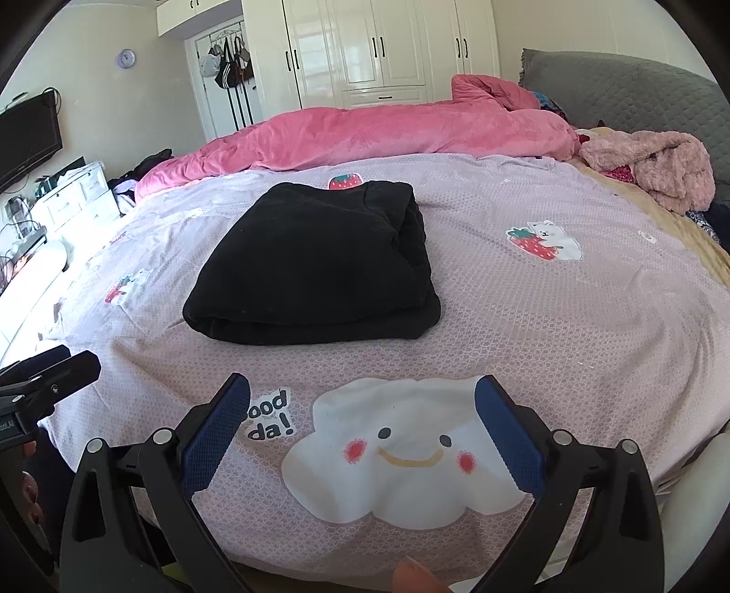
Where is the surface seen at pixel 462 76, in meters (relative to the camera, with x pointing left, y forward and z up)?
(-0.438, 0.878, 0.982)

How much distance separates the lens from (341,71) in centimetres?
194.9

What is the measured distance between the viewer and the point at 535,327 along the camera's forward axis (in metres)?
0.174

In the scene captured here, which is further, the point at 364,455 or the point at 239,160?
the point at 239,160

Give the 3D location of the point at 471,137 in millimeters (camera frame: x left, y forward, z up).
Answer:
(-235, 496, 350)

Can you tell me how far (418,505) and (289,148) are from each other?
686mm

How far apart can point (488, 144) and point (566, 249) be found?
379 millimetres

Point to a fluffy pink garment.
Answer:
[657, 169]

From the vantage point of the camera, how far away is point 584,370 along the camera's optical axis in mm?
140

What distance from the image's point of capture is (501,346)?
16.8 cm

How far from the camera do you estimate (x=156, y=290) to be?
0.989 ft

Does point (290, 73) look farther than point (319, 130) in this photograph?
Yes

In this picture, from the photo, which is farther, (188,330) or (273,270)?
(188,330)

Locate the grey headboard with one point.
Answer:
(630, 87)

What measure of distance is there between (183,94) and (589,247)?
12.343 feet

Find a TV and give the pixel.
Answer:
(28,137)

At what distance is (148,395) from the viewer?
0.574 feet

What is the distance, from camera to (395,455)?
0.131 meters

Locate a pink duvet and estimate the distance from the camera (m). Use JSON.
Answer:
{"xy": [365, 132], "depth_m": 0.498}

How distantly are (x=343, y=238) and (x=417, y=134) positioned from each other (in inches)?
17.04

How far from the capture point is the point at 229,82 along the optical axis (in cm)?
223.5
